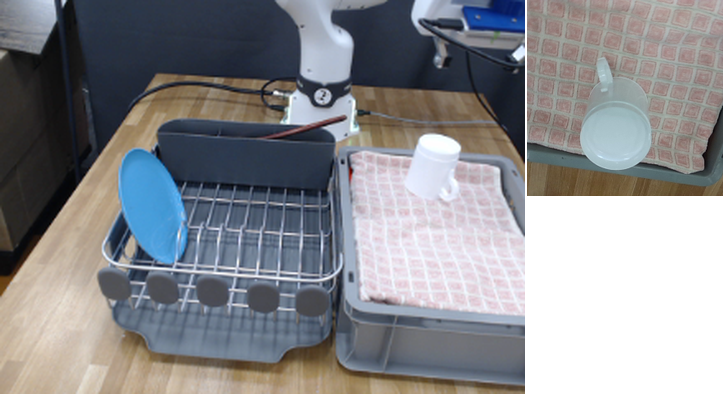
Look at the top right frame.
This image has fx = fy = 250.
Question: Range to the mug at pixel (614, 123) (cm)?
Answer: Around 22.6 centimetres.

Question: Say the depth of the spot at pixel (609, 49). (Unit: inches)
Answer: Around 10.9 inches.

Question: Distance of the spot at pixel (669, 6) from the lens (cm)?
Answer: Around 26.8 centimetres.

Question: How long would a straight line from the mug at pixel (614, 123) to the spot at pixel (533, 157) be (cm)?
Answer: Around 13.0 centimetres.

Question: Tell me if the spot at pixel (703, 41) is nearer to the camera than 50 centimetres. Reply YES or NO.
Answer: YES.

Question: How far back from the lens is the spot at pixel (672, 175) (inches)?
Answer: Around 12.4 inches.

